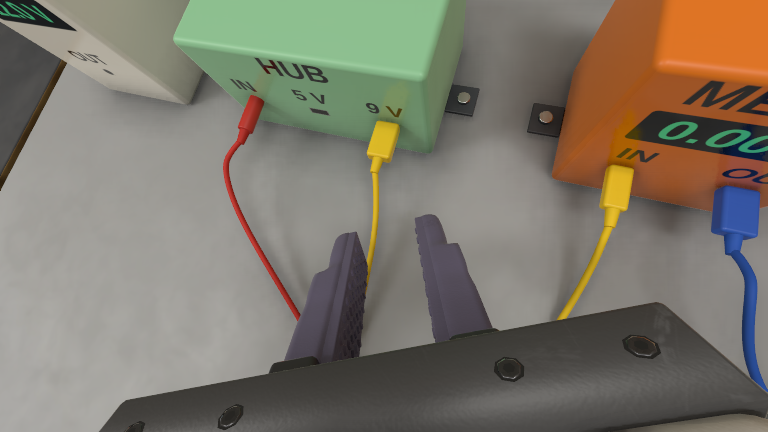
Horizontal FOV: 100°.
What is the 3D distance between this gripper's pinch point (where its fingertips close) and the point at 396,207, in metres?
0.10

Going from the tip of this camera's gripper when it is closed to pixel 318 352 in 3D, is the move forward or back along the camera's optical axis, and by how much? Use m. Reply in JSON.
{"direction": "back", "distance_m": 0.066}

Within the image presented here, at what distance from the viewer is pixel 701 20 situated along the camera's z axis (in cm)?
11.5

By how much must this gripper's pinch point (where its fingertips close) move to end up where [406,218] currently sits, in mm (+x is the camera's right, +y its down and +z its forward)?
(14, -10, 91)

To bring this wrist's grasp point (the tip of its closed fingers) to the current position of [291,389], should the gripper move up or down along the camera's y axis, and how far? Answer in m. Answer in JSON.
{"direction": "down", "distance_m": 0.020}

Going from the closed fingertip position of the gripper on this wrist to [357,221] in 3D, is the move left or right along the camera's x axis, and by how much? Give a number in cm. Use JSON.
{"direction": "left", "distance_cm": 2.3}

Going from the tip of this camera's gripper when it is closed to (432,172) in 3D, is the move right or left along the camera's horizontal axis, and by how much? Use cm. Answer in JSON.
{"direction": "right", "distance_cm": 3.4}

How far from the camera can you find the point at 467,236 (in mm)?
233

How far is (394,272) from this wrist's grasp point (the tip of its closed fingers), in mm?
88

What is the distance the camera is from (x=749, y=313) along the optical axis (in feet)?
0.49

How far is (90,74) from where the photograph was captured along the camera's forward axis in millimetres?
298

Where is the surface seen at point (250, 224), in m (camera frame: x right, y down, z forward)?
(-0.109, 0.007, 0.265)

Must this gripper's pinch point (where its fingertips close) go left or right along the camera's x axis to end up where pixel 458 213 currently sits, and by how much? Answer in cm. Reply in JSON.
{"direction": "right", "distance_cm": 5.1}

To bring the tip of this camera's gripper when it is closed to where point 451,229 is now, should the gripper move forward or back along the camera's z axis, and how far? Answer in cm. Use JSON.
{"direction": "forward", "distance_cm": 8.3}

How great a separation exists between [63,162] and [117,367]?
0.680 feet

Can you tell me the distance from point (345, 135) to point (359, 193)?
1.92 inches

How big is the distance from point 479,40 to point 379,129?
130 millimetres

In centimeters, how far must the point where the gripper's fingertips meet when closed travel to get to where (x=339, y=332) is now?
6.4

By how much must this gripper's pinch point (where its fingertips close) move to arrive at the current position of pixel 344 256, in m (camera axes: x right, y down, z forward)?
(-0.019, 0.004, -0.022)

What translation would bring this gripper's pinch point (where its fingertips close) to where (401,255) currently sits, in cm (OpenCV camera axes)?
(1.0, 1.6, 8.6)
